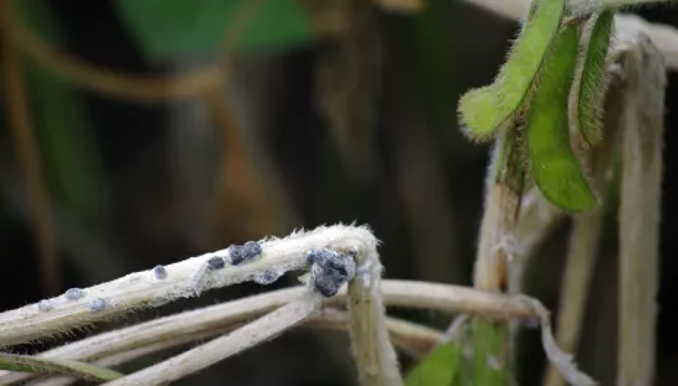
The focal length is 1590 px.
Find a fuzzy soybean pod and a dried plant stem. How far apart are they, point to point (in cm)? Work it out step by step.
Fuzzy soybean pod: at (555, 129), depth ~ 33.0 cm
Dried plant stem: at (500, 215), depth ~ 36.3 cm
Gap across the image ~ 2.0 cm
Depth gap = 36.3 - 33.0 = 3.3 cm
Straight-line distance = sqrt(gap across the image**2 + depth gap**2) = sqrt(2.0**2 + 3.3**2) = 3.9 cm
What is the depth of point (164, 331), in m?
0.350
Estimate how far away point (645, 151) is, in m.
0.378
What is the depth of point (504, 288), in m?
0.375
